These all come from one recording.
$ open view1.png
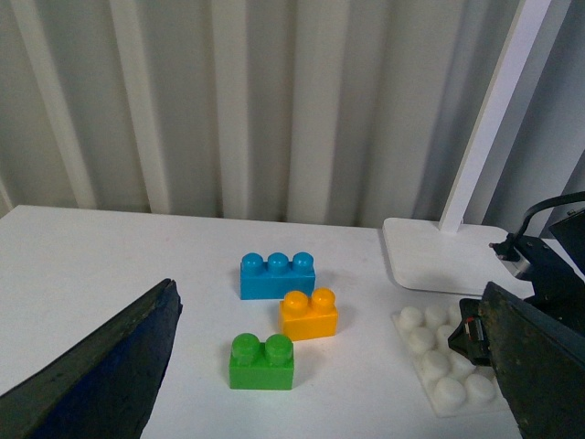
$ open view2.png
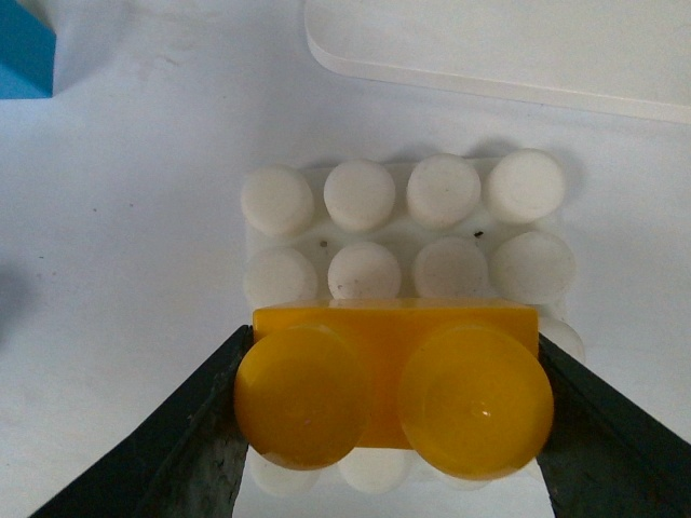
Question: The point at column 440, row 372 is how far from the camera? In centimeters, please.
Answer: 7.2 centimetres

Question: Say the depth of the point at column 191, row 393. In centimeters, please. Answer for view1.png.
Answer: 36.8 centimetres

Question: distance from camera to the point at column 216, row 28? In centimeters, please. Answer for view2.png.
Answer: 19.8 centimetres

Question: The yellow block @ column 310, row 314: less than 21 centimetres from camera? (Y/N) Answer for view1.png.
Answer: N

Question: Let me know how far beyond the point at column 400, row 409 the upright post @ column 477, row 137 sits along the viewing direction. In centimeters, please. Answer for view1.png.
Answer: 14.2 centimetres

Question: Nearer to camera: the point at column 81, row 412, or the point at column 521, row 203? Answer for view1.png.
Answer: the point at column 81, row 412

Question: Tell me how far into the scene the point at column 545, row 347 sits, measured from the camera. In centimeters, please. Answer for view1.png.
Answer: 7.5 centimetres

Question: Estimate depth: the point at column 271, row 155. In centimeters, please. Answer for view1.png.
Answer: 66.4 centimetres

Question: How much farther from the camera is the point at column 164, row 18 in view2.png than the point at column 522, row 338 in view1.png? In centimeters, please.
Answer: 11.7 centimetres

